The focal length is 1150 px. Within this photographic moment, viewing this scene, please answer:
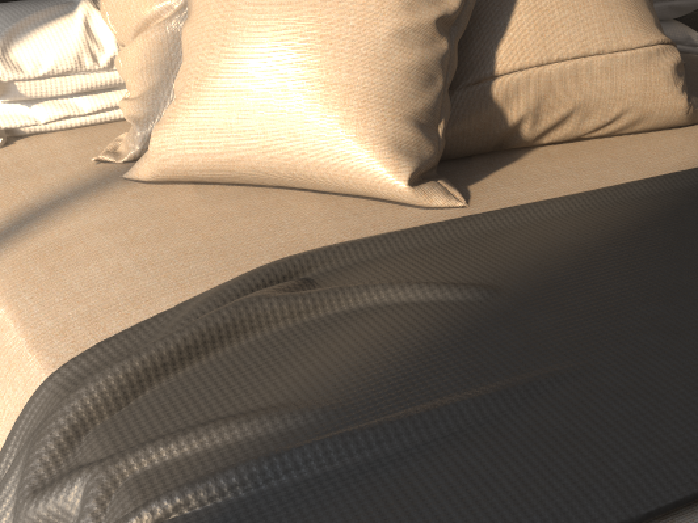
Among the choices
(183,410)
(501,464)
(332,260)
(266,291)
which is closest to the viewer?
(501,464)

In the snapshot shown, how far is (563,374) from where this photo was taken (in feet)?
3.58

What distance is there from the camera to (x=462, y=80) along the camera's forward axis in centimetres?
177

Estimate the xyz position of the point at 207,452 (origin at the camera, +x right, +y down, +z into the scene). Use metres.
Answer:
(-0.12, 0.17, 1.07)

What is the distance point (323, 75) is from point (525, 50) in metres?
0.36

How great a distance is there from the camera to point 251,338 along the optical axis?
1.23 m

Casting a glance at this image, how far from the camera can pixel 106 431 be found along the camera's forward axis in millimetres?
1146

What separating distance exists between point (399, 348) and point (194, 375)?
20 centimetres

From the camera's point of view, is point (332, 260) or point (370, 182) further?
point (370, 182)

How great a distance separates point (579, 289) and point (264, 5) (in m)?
0.67

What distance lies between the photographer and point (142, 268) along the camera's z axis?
4.94 feet

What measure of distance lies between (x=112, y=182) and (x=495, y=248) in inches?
26.9

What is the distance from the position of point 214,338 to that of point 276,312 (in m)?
0.07

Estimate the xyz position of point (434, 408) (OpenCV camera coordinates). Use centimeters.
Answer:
(8, 13, 104)

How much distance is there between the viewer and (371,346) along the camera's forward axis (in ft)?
3.88

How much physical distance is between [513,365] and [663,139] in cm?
90

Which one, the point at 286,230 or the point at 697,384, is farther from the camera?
the point at 286,230

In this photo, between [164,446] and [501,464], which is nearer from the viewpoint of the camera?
[501,464]

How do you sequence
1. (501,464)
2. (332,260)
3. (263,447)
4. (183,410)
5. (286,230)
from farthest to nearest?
(286,230)
(332,260)
(183,410)
(263,447)
(501,464)

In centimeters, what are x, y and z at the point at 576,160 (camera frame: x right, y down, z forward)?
(36, -16, 179)

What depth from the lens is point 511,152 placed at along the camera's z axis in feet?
6.06

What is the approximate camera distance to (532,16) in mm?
1791

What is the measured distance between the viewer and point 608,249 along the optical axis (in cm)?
137
